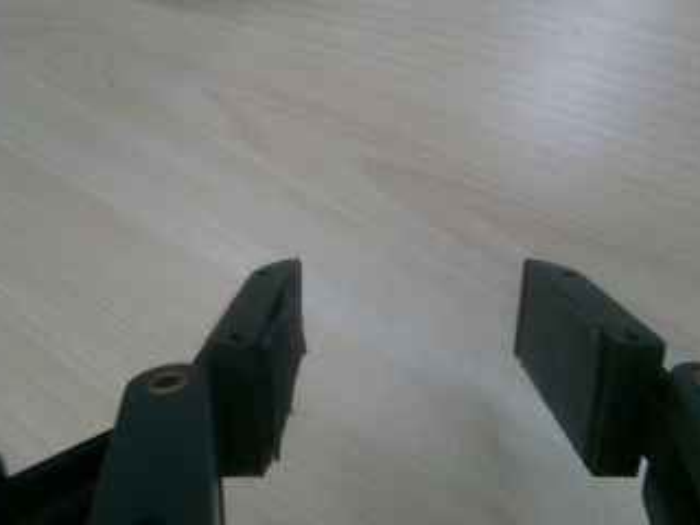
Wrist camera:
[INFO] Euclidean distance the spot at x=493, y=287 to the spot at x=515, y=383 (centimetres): 3.2
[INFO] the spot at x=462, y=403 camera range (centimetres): 13.8
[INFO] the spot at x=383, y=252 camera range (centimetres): 16.7
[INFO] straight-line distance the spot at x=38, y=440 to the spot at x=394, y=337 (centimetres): 11.6
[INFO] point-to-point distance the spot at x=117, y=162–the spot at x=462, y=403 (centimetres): 17.1
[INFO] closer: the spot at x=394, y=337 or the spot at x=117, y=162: spot at x=394, y=337
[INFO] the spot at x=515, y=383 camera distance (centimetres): 13.9
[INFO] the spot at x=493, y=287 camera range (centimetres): 15.5
